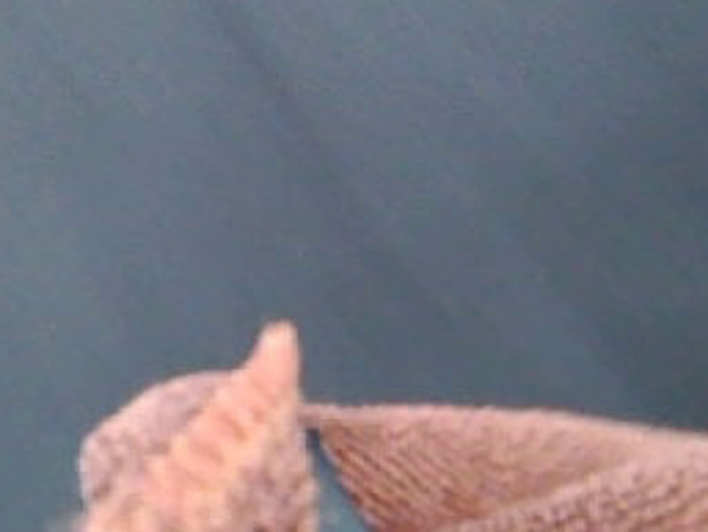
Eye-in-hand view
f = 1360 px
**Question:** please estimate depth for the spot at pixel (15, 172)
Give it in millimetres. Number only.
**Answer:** 585

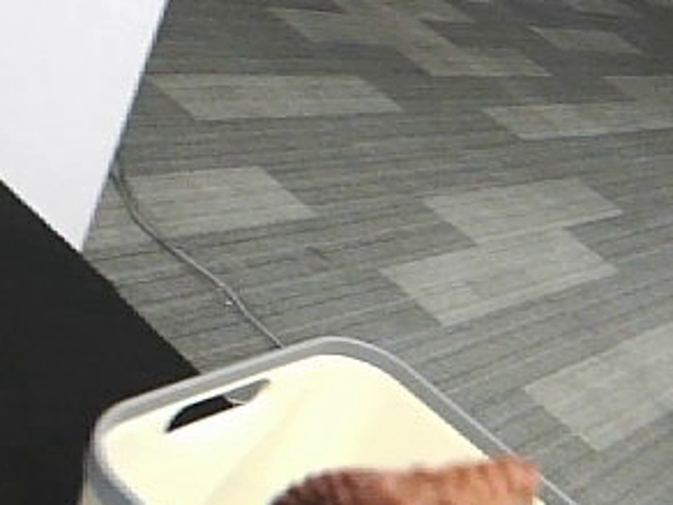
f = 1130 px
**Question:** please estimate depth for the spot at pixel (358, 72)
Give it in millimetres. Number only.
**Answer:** 3944

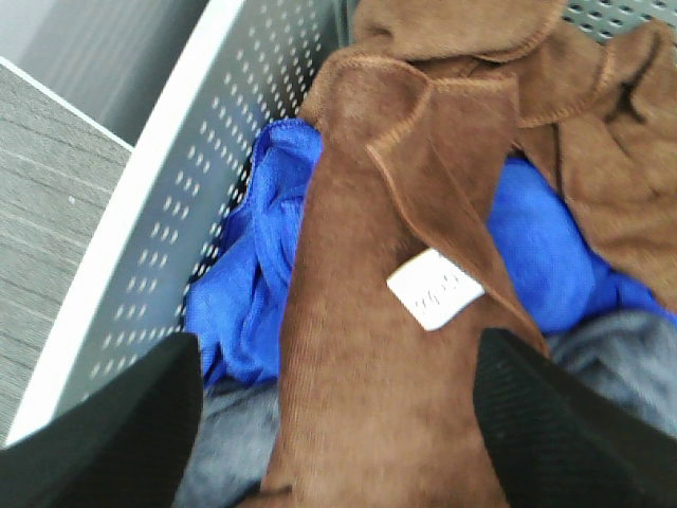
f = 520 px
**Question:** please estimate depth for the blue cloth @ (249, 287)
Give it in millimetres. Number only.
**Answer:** 242

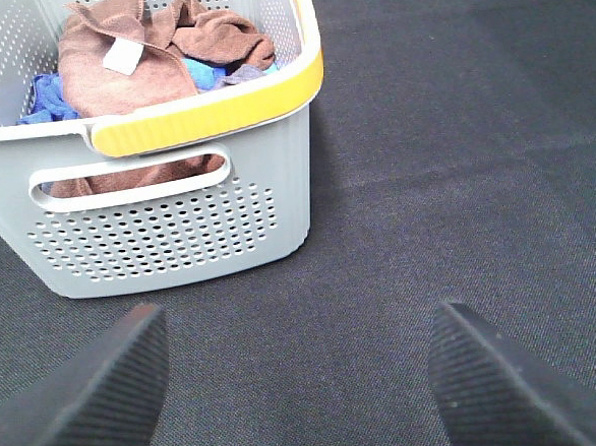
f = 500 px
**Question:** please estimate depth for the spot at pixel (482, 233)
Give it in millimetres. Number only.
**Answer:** 445

